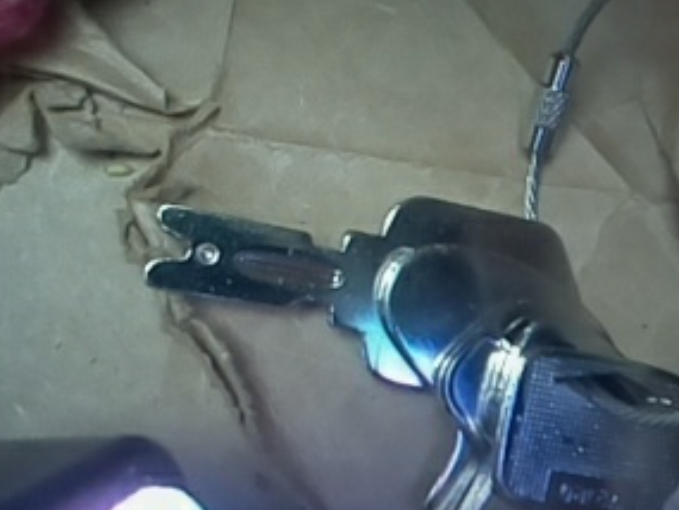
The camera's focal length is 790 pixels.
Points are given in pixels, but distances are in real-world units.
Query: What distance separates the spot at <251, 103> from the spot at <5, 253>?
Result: 1.3 in
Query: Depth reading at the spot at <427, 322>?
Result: 3.7 in
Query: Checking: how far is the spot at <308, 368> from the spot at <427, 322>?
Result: 0.6 in
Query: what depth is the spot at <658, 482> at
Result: 3.5 in
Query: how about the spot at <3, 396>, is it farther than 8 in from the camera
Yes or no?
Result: no
